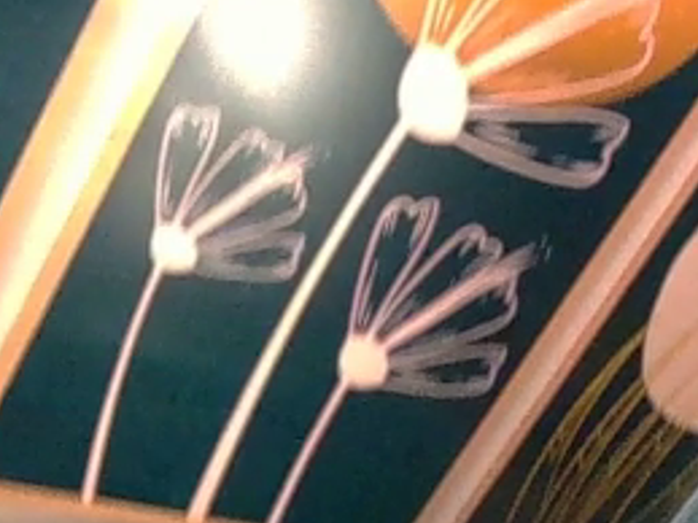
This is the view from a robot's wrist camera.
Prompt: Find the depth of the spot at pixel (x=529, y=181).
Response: ~63.1cm

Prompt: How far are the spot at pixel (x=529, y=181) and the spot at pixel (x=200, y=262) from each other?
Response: ~20.0cm

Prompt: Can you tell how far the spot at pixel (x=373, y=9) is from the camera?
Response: ~54.0cm

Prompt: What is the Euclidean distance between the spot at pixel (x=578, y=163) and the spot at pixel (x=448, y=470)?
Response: ~23.3cm

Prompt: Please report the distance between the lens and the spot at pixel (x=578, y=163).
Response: ~63.8cm

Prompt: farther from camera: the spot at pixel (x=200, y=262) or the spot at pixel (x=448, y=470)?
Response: the spot at pixel (x=448, y=470)

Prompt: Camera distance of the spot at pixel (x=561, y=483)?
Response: ~78.3cm

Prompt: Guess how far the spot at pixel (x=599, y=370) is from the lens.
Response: ~73.7cm

